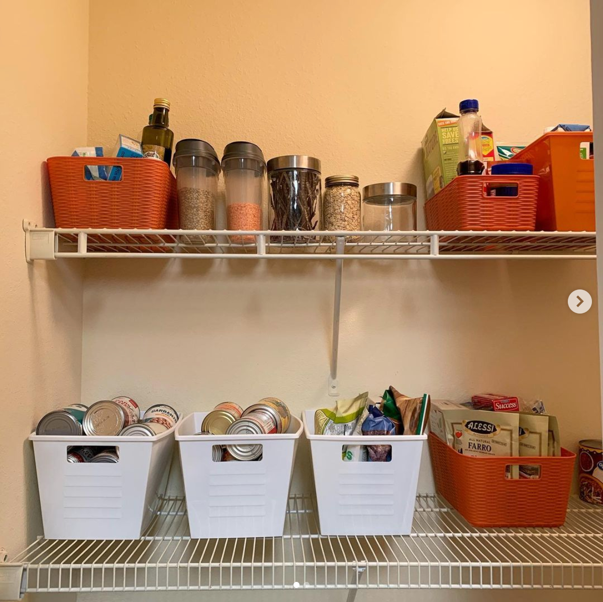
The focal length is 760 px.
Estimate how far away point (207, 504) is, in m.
1.35
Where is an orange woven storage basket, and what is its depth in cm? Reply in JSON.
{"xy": [500, 490], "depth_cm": 140.5}
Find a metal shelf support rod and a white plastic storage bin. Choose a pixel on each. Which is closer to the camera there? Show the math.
Metal shelf support rod: pixel (335, 318), depth: about 158.3 cm
White plastic storage bin: pixel (100, 486), depth: about 134.4 cm
Comparison: 134.4 < 158.3
Answer: white plastic storage bin
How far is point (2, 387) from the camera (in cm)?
128.8
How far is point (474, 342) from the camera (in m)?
1.65
